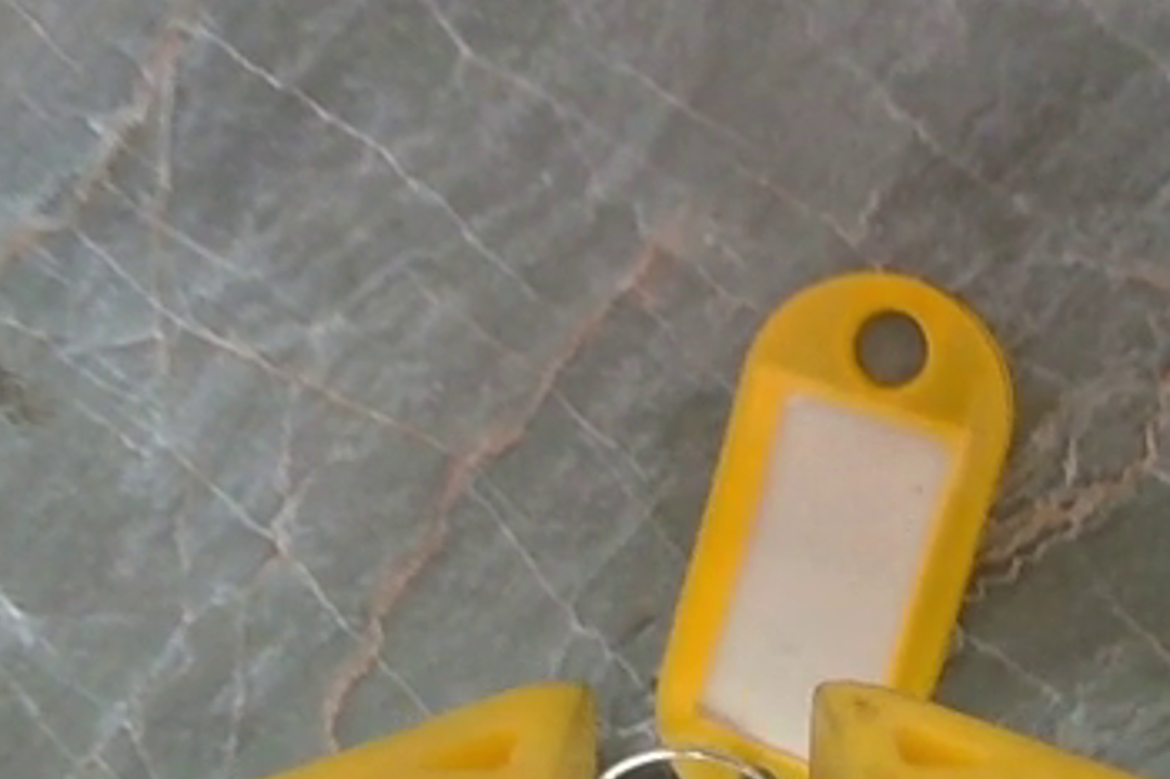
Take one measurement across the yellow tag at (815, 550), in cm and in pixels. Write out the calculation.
True span ≈ 2.2 cm
Opposite edges: (702, 517), (965, 595)
Apparent span = √((965 − 702)² + (595 − 517)²) = 274 px
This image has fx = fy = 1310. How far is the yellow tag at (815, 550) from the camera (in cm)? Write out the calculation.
Distance from the camera = focal length × true span ÷ apparent span = 1310 × 2.2 ÷ 274 = 10.5 cm
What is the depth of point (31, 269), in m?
0.13
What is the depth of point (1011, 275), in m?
0.10
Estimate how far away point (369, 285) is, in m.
0.12
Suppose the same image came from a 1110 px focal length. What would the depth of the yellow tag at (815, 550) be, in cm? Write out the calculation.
Distance from the camera = focal length × true span ÷ apparent span = 1110 × 2.2 ÷ 274 = 8.9 cm
